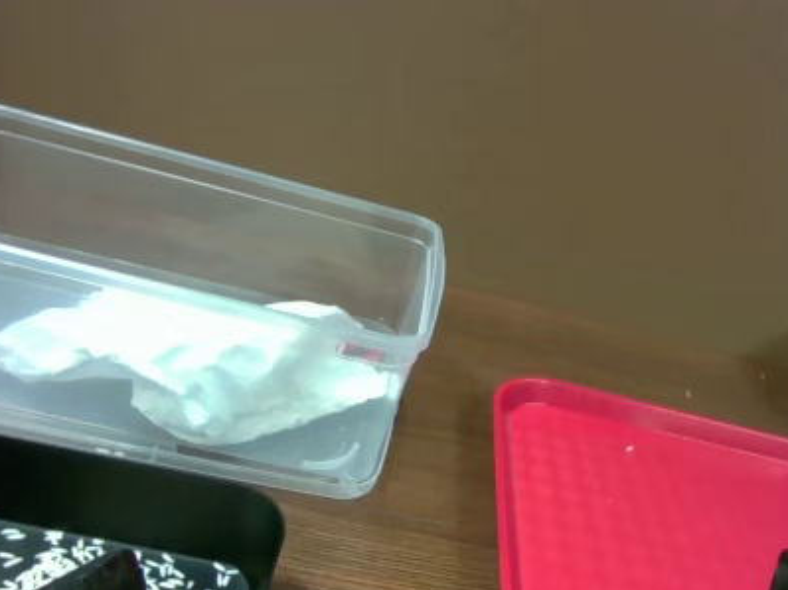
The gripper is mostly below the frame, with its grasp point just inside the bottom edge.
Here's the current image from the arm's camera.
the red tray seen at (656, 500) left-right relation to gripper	right
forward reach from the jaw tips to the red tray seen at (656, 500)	26.0 centimetres
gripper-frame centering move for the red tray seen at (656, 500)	right: 12.5 centimetres, down: 19.3 centimetres
